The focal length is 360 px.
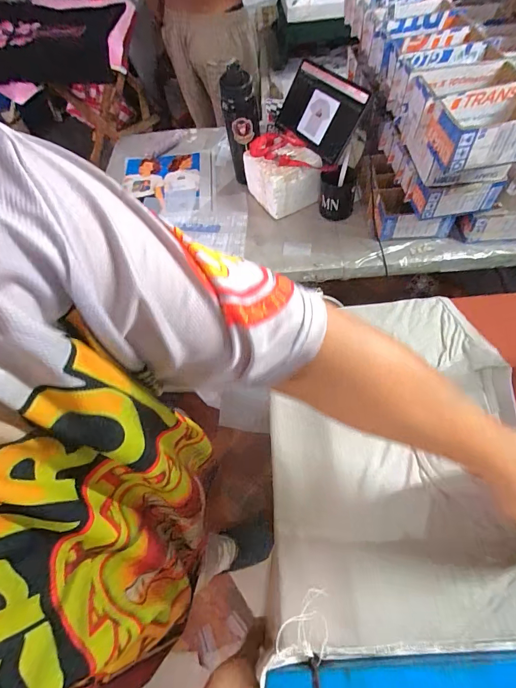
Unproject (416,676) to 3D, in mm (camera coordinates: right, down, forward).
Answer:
(112, 229, 260)

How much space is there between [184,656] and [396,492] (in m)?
0.979

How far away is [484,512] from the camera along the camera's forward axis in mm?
391

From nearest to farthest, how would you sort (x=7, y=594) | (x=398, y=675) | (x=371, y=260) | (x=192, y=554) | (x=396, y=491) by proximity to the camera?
(x=7, y=594) → (x=398, y=675) → (x=396, y=491) → (x=192, y=554) → (x=371, y=260)

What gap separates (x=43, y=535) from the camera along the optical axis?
272 millimetres

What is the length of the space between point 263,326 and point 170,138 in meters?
1.076

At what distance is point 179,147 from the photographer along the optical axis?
1.082m

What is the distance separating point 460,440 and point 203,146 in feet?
3.556

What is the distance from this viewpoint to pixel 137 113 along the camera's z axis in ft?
7.523

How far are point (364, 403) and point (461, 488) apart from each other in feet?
0.752

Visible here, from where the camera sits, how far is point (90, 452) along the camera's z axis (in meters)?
0.277

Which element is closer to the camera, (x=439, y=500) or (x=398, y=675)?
(x=398, y=675)

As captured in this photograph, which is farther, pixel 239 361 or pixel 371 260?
pixel 371 260

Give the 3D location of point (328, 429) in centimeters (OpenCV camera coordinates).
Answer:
(9.4, 10.9, 46.8)

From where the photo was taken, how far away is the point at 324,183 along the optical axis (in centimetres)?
78.2

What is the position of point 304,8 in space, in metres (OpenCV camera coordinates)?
(0.164, -1.156, 1.155)

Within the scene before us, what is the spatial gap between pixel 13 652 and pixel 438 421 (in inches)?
12.06

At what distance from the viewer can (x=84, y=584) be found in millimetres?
316

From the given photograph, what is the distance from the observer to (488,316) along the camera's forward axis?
53.7cm

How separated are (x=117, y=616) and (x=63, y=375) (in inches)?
10.67

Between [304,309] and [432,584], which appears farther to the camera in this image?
[432,584]

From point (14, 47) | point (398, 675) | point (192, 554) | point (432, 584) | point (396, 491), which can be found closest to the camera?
point (398, 675)

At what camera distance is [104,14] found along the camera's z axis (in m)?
1.512
